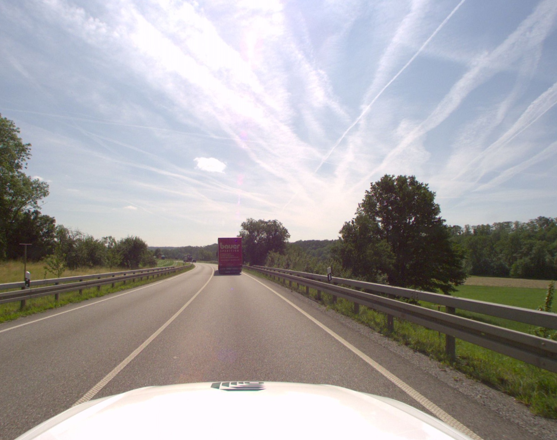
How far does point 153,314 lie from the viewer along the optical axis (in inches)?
327

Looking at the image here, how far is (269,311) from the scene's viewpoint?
9.02 m

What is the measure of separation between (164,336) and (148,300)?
6.10 meters

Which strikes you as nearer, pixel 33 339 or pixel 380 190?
pixel 33 339

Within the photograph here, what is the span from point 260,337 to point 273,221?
53.8 metres

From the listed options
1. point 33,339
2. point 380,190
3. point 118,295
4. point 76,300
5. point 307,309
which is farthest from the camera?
point 380,190

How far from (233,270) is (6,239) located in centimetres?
4117

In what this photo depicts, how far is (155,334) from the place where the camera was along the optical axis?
612 cm

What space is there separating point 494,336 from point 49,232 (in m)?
60.8

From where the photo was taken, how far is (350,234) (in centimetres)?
4238

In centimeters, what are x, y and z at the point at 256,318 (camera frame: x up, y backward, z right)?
(-243, -790, -55)

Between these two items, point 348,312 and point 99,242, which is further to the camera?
point 99,242

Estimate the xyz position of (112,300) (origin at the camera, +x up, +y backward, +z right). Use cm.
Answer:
(-303, -1151, -639)

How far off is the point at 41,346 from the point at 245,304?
6.19m

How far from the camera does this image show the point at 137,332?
6.27 m

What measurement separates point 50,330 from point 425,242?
54.1 meters

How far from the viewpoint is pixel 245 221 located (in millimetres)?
60312

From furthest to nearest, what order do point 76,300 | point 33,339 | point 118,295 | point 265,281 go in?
1. point 265,281
2. point 118,295
3. point 76,300
4. point 33,339

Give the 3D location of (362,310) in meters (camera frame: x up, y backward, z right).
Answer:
(-2.62, -9.69, 2.39)

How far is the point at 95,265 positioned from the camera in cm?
5665

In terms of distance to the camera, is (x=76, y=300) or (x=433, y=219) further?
(x=433, y=219)

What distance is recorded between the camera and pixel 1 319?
24.3ft

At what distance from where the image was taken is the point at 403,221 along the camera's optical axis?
56118 mm
